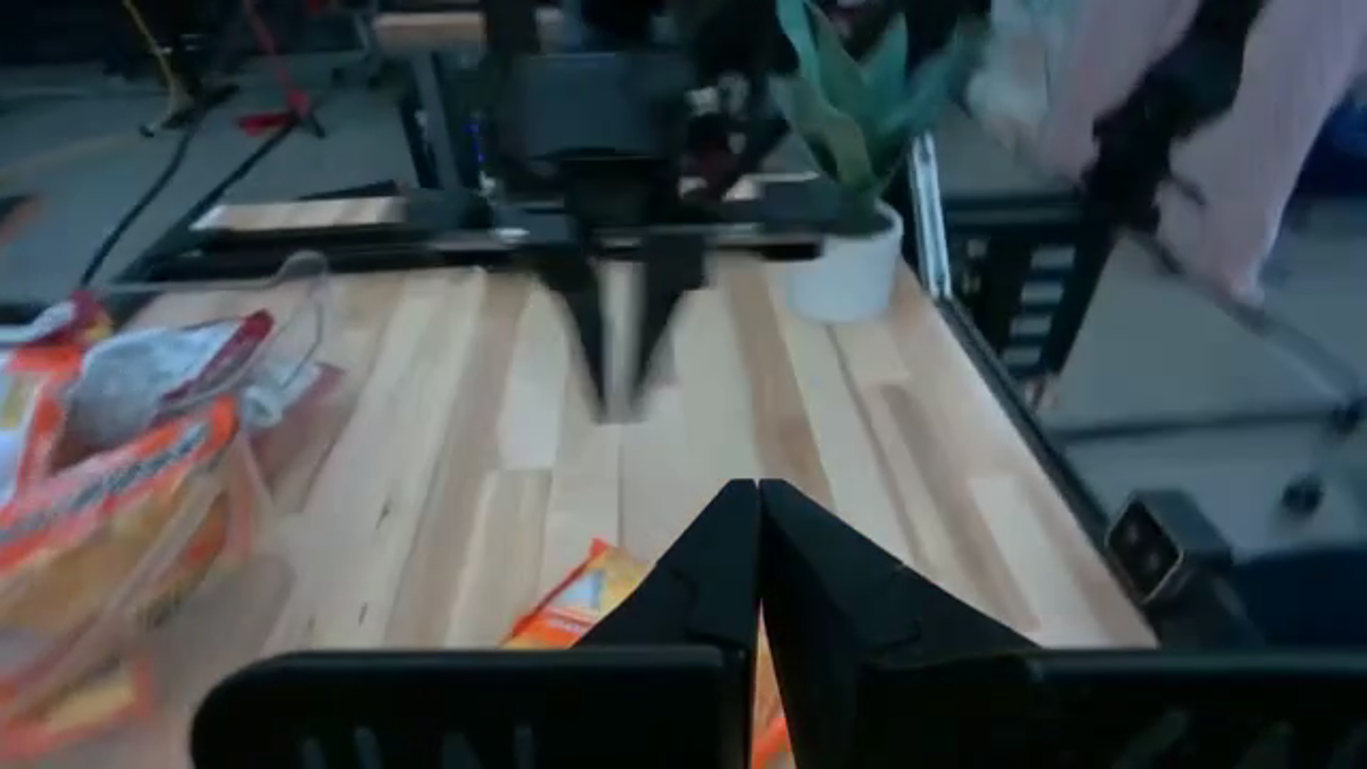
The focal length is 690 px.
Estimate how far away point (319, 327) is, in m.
0.475
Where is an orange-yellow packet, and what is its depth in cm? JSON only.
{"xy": [605, 577], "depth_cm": 39.6}
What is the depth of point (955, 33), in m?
0.551
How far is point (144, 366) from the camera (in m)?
0.425
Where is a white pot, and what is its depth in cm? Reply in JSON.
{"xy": [842, 280], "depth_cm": 58.4}
